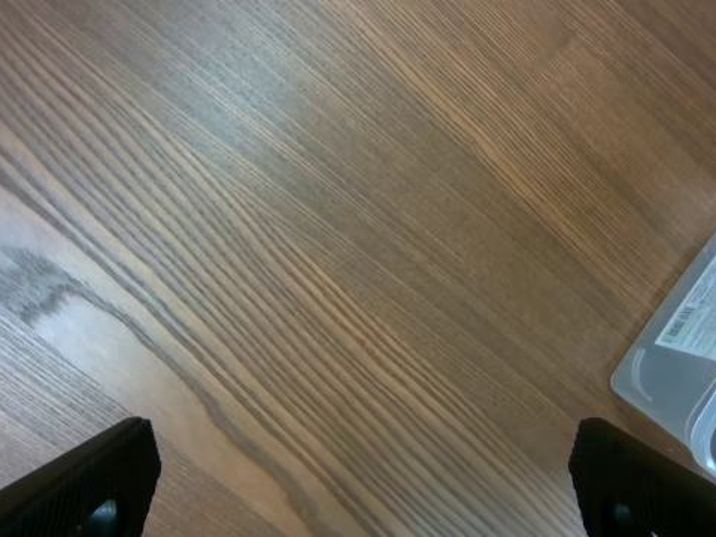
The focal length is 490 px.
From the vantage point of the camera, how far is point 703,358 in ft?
0.799

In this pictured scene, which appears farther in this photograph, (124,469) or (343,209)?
(343,209)

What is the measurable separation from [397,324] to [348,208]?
0.081 m

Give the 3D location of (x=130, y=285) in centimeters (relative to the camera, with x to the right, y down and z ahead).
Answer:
(-14.3, 1.1, 30.7)

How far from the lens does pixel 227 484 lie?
0.318 metres

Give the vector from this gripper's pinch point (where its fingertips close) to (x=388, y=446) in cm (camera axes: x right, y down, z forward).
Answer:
(1.9, 8.4, 22.5)

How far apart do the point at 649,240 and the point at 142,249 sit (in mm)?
329

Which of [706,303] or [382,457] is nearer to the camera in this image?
[706,303]

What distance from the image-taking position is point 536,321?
0.317m

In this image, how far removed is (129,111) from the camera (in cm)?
29.9

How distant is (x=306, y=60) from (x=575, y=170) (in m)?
0.185

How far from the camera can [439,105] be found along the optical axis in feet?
1.001

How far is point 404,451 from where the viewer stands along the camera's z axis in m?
0.320

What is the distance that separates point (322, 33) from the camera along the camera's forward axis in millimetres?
300

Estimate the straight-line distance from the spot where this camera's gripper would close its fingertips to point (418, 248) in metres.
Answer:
0.224

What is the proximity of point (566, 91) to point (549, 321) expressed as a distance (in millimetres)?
149

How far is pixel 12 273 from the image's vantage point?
304 millimetres

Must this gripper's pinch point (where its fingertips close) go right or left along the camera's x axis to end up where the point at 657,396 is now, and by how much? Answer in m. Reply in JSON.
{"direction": "right", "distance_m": 0.162}

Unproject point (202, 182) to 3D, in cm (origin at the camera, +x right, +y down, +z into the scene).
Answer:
(-9.7, -5.3, 30.4)

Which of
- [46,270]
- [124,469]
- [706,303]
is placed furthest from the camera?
[46,270]

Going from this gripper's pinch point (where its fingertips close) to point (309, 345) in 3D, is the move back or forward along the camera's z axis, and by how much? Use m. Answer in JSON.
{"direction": "forward", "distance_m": 0.218}

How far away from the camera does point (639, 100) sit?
309 mm

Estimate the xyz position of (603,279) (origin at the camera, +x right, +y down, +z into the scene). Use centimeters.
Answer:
(16.3, 0.7, 31.6)

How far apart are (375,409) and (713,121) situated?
29.3cm

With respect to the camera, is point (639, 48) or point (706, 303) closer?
point (706, 303)

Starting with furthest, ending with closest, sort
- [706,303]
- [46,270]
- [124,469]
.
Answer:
[46,270] > [706,303] > [124,469]

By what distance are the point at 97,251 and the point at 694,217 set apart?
15.28 inches
